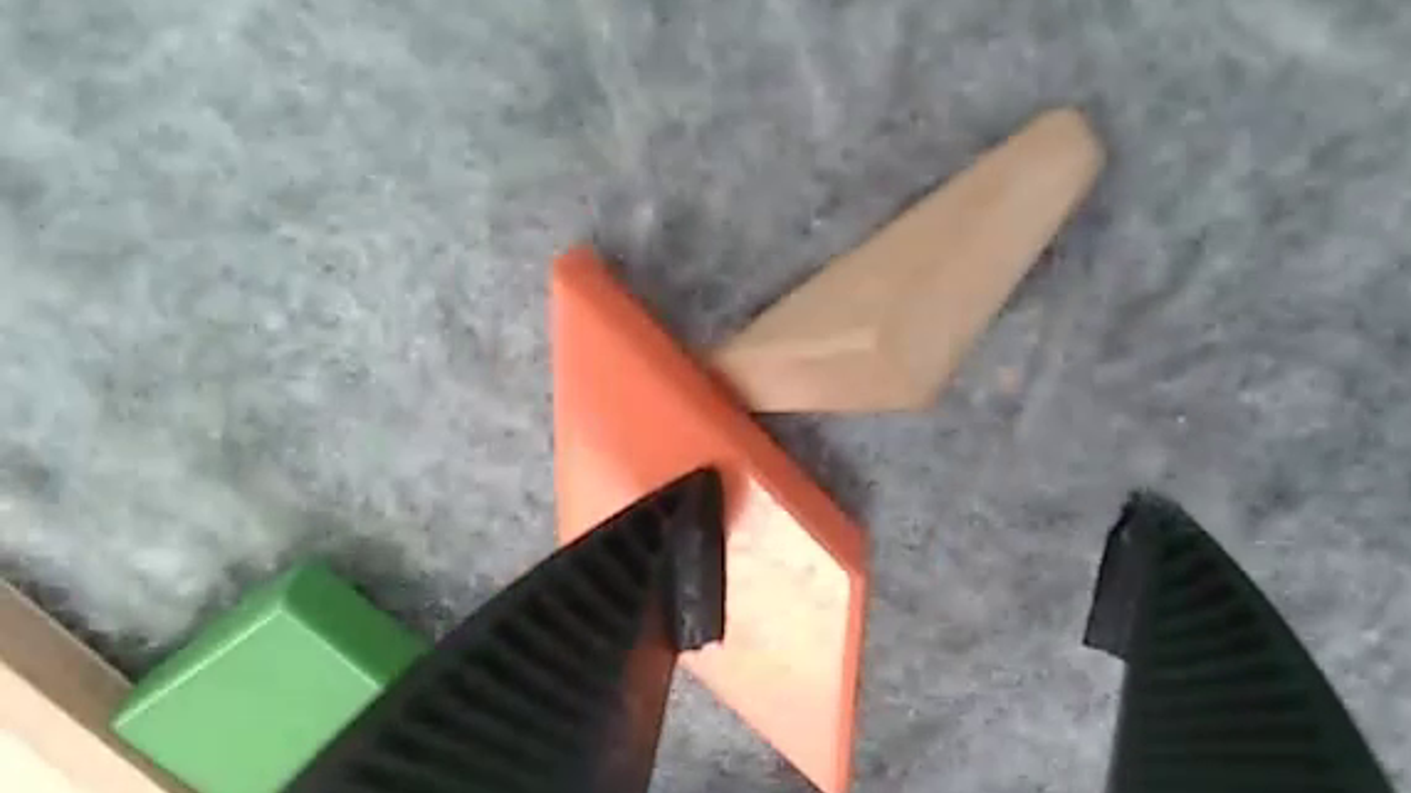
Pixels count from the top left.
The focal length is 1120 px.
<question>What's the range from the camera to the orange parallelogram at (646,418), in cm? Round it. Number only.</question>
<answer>12</answer>
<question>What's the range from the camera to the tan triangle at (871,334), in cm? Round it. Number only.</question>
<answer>10</answer>
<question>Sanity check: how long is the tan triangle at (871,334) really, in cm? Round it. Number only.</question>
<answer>4</answer>
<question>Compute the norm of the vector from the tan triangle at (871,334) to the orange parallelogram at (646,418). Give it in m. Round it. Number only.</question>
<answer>0.03</answer>
